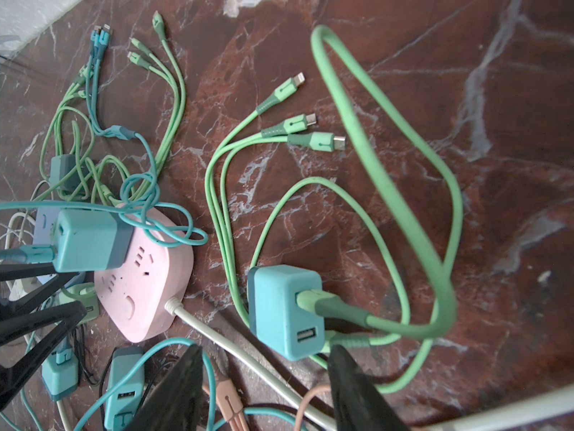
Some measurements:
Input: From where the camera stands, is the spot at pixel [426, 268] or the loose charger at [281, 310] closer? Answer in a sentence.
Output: The spot at pixel [426, 268] and the loose charger at [281, 310] differ in depth, and the closer of them is the spot at pixel [426, 268].
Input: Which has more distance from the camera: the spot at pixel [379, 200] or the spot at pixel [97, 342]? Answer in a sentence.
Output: From the camera's viewpoint, the farther of the spot at pixel [97, 342] and the spot at pixel [379, 200] is the spot at pixel [97, 342].
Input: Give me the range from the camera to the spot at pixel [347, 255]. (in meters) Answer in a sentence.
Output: Looking through the camera, the spot at pixel [347, 255] is about 0.153m away.
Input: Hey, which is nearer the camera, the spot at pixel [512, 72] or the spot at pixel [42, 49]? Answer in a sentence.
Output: Comparing how far the spot at pixel [512, 72] and the spot at pixel [42, 49] are from the camera, the nearer is the spot at pixel [512, 72].
